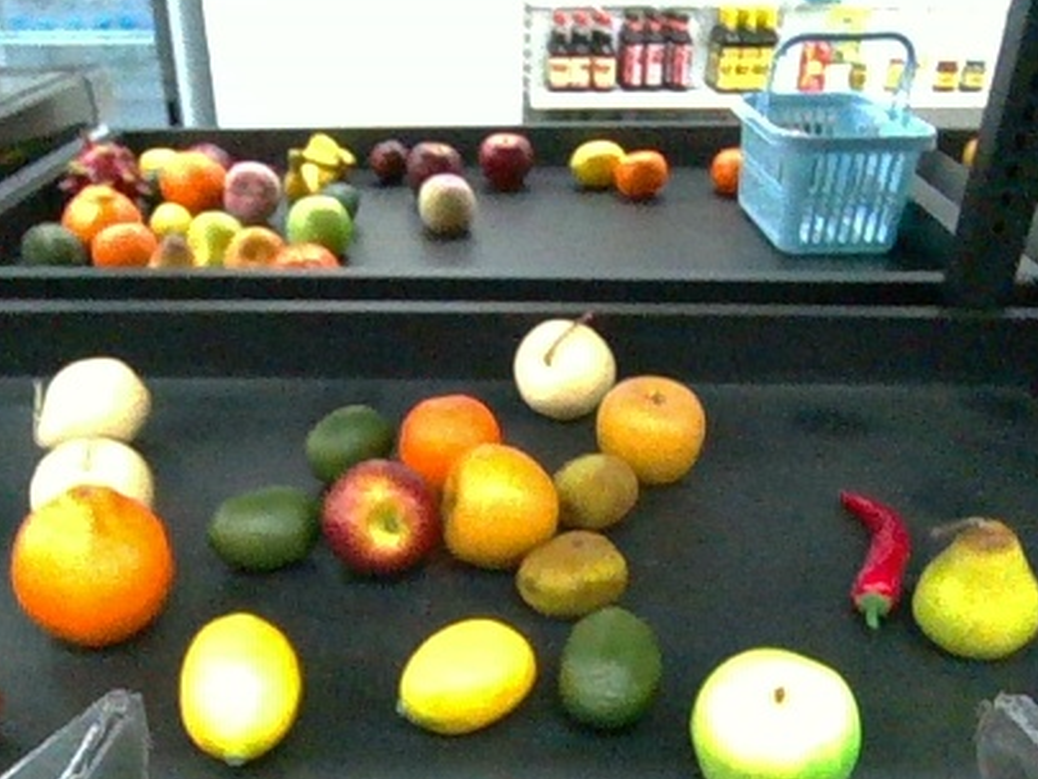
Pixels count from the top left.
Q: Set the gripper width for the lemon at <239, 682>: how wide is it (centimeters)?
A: 7cm, roughly.
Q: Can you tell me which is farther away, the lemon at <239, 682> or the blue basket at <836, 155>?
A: Farther: the blue basket
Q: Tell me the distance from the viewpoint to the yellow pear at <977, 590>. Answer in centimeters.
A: Close to 65cm.
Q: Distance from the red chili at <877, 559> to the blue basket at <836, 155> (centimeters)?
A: I'd say 88cm.
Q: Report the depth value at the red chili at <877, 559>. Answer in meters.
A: The red chili at <877, 559> sits about 0.72m away.
